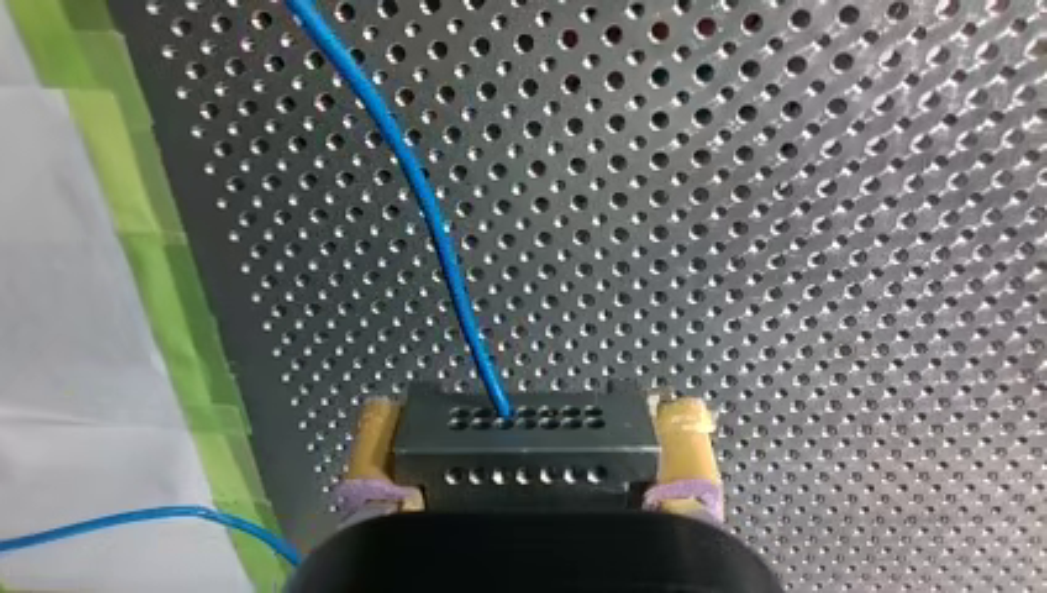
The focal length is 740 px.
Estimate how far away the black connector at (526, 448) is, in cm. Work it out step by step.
Actual size: about 4.0 cm
Endpoints: (393, 448), (655, 448)
Size in pixels = 655 - 393 = 262 px
Distance = focal length * actual size / size in pixels = 740 * 4.0 / 262 = 11.3 cm
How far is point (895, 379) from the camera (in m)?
0.425
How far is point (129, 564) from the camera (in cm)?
60.8
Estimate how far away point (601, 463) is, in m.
0.113
